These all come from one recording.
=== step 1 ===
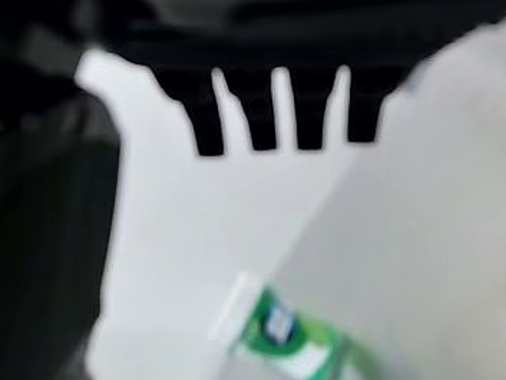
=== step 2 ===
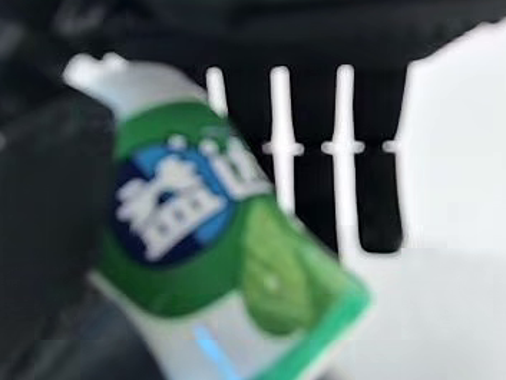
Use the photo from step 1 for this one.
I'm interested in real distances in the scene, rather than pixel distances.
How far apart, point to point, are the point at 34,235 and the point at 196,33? ~0.038 m
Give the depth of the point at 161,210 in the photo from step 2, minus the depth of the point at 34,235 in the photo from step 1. 0.022 m
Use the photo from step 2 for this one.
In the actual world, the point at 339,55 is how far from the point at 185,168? ~0.039 m
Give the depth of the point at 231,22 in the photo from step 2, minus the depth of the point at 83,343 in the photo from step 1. -0.030 m
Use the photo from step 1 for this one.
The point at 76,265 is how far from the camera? ~0.081 m
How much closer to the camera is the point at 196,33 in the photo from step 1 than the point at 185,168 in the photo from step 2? 0.026 m
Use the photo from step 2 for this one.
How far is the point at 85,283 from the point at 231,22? ~0.054 m
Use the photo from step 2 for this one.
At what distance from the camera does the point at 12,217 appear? ~0.067 m
